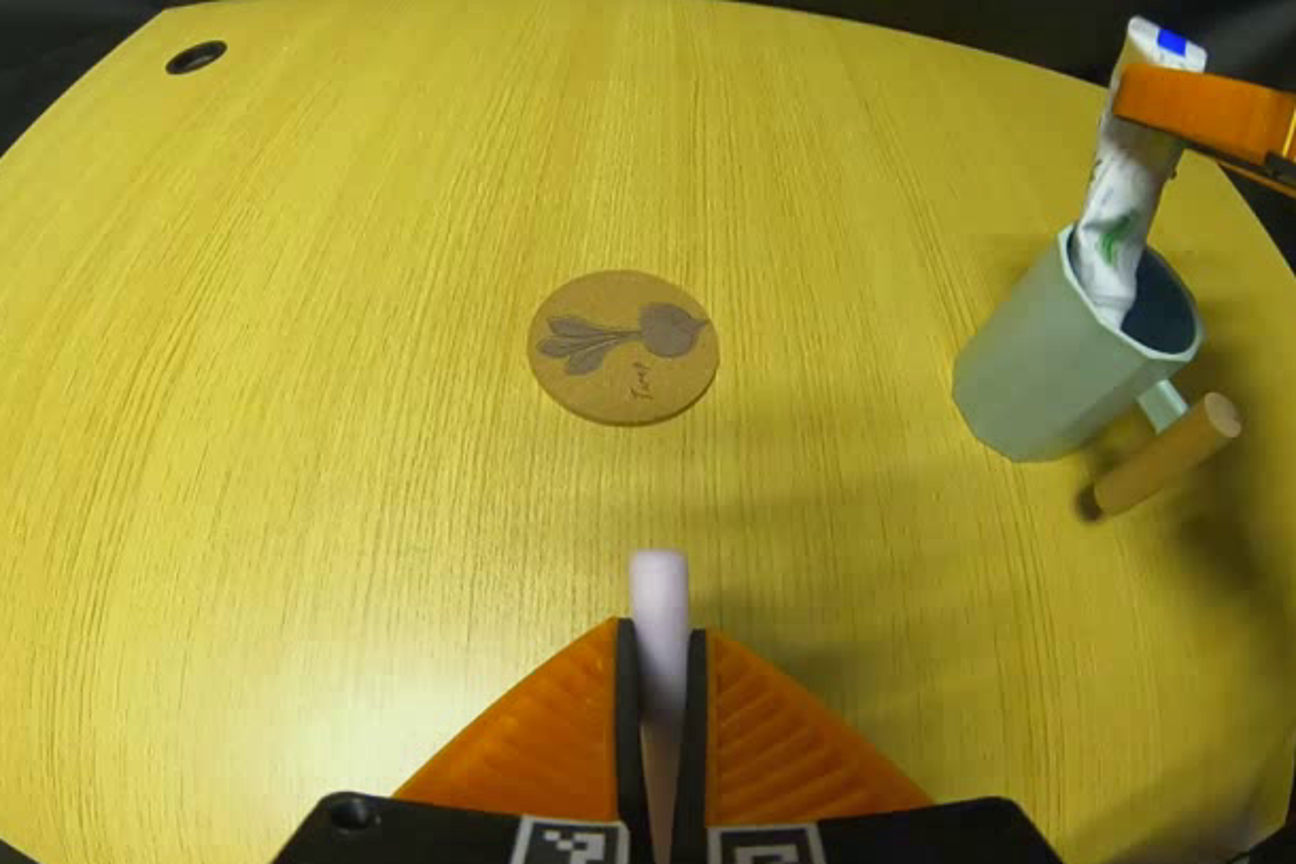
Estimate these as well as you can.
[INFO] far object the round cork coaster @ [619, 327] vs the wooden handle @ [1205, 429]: The round cork coaster.
